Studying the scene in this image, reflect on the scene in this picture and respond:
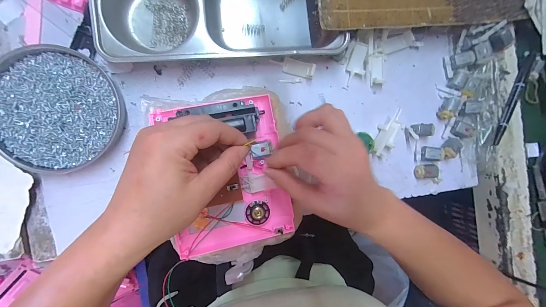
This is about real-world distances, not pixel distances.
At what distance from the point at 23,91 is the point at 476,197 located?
633mm

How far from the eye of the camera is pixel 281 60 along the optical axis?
1.014ft

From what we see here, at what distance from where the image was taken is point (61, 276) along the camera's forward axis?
0.571 feet

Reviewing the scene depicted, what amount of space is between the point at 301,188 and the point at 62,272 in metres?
0.19

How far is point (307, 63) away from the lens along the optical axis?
0.31m

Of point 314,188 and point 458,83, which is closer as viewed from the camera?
point 314,188

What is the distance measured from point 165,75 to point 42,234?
0.796 feet

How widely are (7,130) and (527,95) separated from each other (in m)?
0.68

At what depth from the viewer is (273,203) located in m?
0.28

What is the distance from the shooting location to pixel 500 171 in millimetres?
343

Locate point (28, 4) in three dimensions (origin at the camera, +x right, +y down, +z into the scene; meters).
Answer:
(-0.279, -0.170, 0.271)

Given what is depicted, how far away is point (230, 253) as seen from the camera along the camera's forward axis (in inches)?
11.18

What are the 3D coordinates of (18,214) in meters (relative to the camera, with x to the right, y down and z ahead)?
(-0.290, 0.069, 0.271)

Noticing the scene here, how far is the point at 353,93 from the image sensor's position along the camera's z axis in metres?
0.33

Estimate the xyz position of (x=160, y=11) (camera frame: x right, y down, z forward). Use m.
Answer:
(-0.136, -0.172, 0.287)

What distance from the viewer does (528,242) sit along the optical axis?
35.2cm

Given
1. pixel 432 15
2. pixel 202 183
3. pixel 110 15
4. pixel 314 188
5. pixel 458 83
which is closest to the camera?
pixel 202 183

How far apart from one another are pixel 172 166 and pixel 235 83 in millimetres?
175

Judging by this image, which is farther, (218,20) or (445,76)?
(445,76)

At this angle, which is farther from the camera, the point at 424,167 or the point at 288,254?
the point at 288,254

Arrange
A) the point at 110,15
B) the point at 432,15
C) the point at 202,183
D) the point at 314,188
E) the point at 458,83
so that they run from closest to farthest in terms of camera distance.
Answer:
the point at 202,183, the point at 314,188, the point at 110,15, the point at 432,15, the point at 458,83

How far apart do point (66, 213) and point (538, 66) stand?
0.66 metres

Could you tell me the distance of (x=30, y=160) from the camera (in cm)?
26.5
